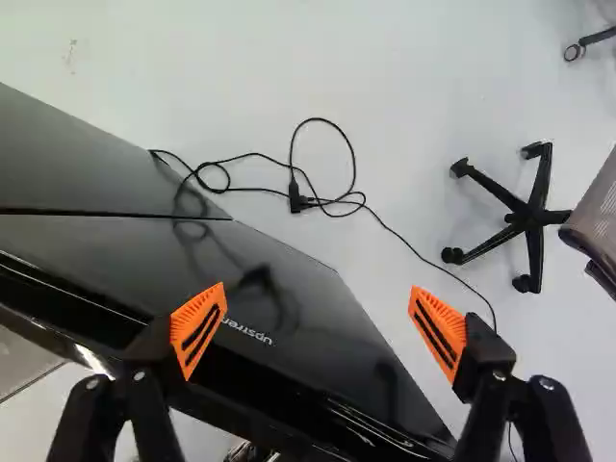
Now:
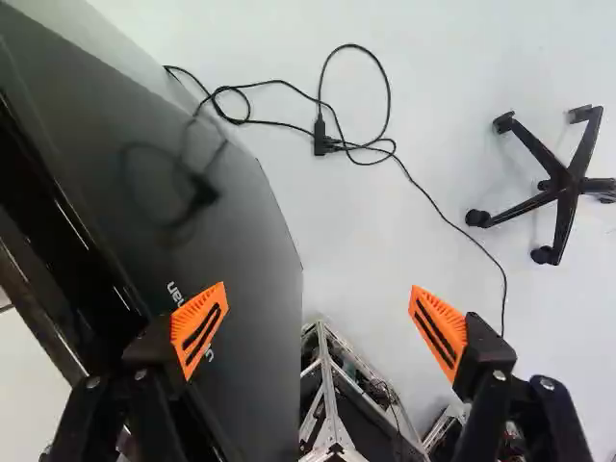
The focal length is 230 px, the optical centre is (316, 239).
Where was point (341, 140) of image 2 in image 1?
[314, 197]
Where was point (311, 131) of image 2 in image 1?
[286, 192]
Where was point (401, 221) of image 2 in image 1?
[381, 265]
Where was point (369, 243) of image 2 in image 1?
[352, 288]
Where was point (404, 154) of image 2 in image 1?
[374, 204]
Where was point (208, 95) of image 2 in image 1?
[191, 172]
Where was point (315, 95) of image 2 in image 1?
[287, 162]
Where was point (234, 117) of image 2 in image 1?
[216, 188]
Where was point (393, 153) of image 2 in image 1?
[363, 204]
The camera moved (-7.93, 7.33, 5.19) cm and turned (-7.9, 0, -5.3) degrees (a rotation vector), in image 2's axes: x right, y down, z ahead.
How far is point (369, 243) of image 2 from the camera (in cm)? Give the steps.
Same point in image 1: (352, 288)
Lens distortion: small
Without the rotation = (352, 288) rotated by (7.9, 0, 5.3) degrees = (348, 259)
Shift in x = 348 - 369 = -21 px
Pixels from centre = 348 - 316 = 32 px
Depth = (focal length * move right - pixels from centre * move ahead) / shift = (230 * (-7.93) - 32 * 5.19) / (-21) = (-1823.9 - 166.08) / (-21) = -1989.98 / (-21) = 94.8 cm
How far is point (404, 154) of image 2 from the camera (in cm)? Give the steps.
Same point in image 1: (374, 204)
Lens distortion: small
Without the rotation = (374, 204) rotated by (7.9, 0, 5.3) degrees = (380, 176)
Shift in x = 380 - 404 = -24 px
Pixels from centre = 380 - 316 = 64 px
Depth = (focal length * move right - pixels from centre * move ahead) / shift = (230 * (-7.93) - 64 * 5.19) / (-24) = (-1823.9 - 332.16) / (-24) = -2156.06 / (-24) = 89.8 cm
